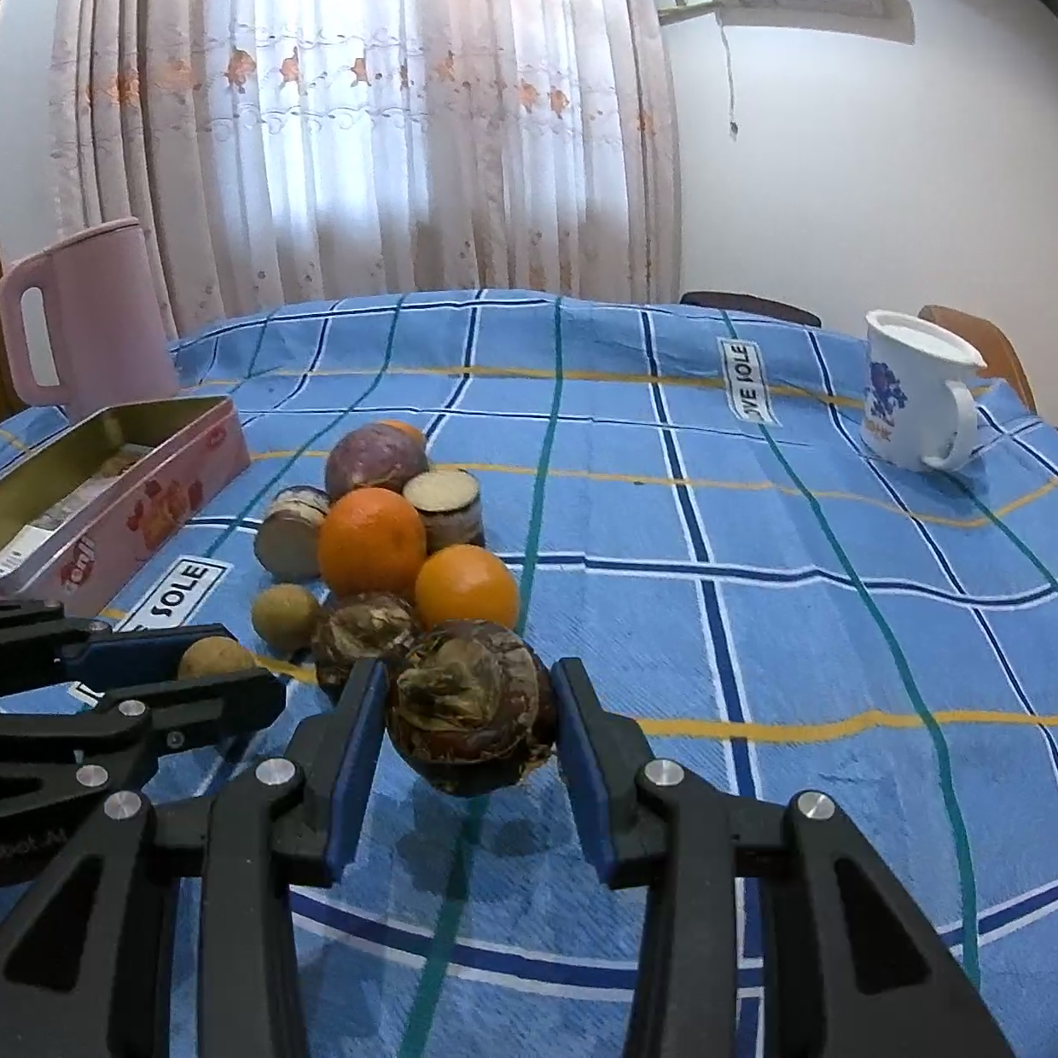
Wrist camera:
(1) If you read the image row by row starting at the top edge, which of the tall pink jug or the dark wrinkled brown fruit at <469, 697> comes up first?
Solution: the tall pink jug
(2) If the true camera distance of the tall pink jug were mistakenly recorded as the distance of the dark wrinkled brown fruit at <469, 697>, would the recorded value for the dark wrinkled brown fruit at <469, 697> be too low or too high?
Solution: too high
(3) Which direction would be a mistaken instruction for sliding from the dark wrinkled brown fruit at <469, 697> over to the tall pink jug in this image, right or left?
Solution: right
(4) Which of the tall pink jug or the dark wrinkled brown fruit at <469, 697> survives longer if the picture is cropped upward from its bottom?
Solution: the tall pink jug
(5) A tight bounding box around the tall pink jug must grow to also include the dark wrinkled brown fruit at <469, 697>. Which side edge has to be pushed outward, the right or left one?
Solution: right
(6) A robot reported the tall pink jug as the less distant object compared with the dark wrinkled brown fruit at <469, 697>. Was that report accurate?
Solution: no
